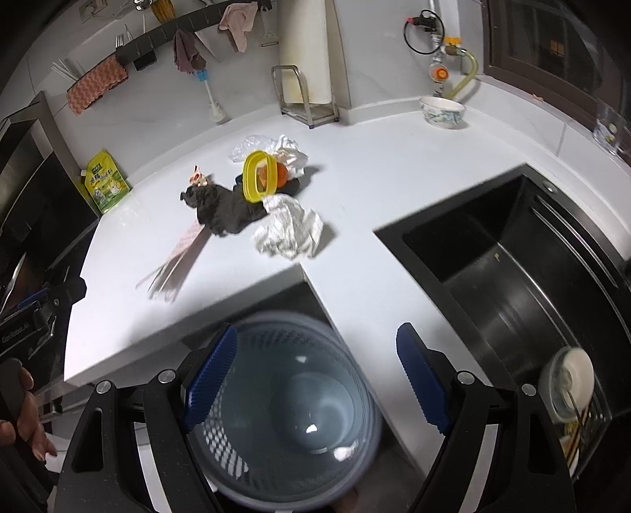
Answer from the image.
**Question:** Camera distance of point (298, 243)?
1: 15.9 cm
2: 27.2 cm
**Answer:** 2

**Question:** Give the range difference of point (312, 362) relative to point (252, 205).
1: 21.1 cm
2: 37.7 cm
3: 11.8 cm
**Answer:** 3

**Question:** Is point (283, 191) further away from the camera than the bin near (284, 410)?
1: Yes
2: No
**Answer:** 2

